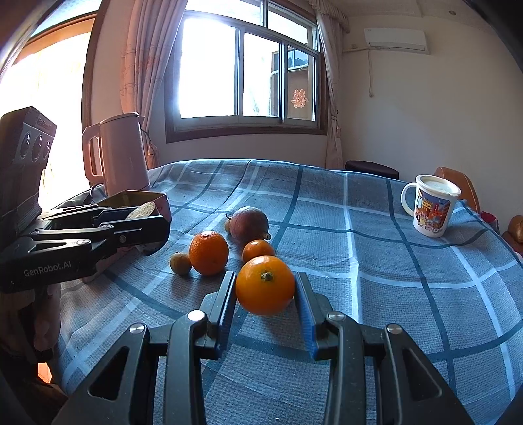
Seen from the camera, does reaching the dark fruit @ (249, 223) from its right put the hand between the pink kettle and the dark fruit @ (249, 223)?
No
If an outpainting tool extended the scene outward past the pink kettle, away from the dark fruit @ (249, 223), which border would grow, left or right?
Left
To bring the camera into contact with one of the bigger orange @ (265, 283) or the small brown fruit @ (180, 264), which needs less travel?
The bigger orange
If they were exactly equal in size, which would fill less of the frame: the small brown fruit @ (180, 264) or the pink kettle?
The pink kettle
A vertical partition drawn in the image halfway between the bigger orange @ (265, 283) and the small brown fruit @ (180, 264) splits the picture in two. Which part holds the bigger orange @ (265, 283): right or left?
Right
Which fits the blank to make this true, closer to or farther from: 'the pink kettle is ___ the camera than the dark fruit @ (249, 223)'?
Farther from
